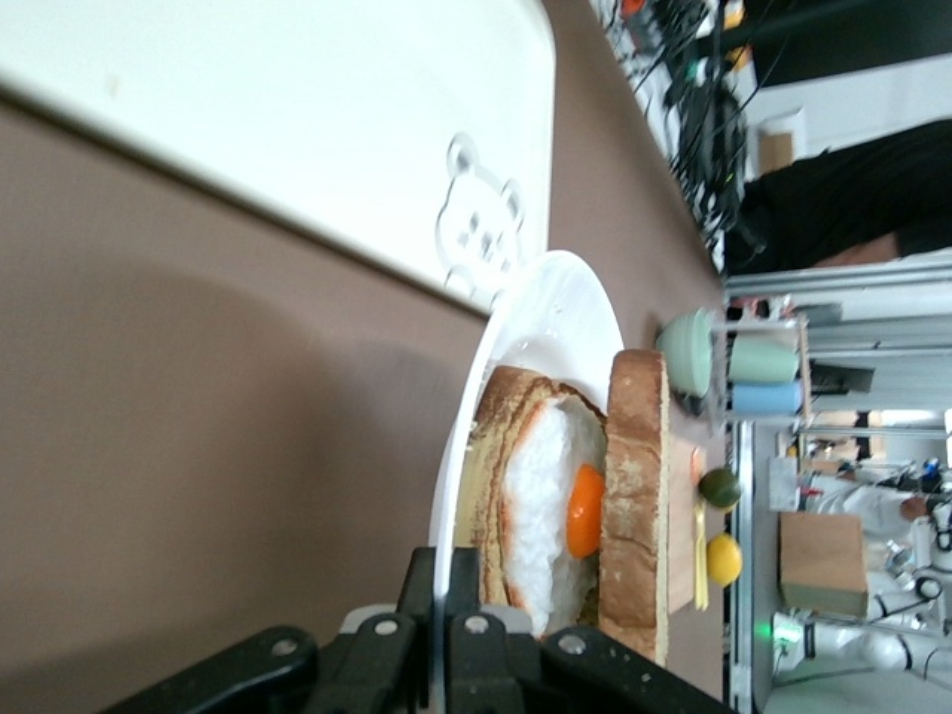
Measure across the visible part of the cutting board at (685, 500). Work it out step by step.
True size ≈ 24.1 cm
Edge pixels: (681, 608), (688, 441)
Apparent size = √((688 − 681)² + (608 − 441)²) = 167 px
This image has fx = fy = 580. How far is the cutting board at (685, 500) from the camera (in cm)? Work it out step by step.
Distance from the camera = focal length × true size ÷ apparent size = 580 × 24.1 ÷ 167 = 83.7 cm
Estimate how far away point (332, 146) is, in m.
0.27
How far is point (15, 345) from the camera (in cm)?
16.6
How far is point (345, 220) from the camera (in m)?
0.28
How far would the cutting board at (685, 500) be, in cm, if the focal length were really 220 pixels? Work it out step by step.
Distance from the camera = focal length × true size ÷ apparent size = 220 × 24.1 ÷ 167 = 31.7 cm
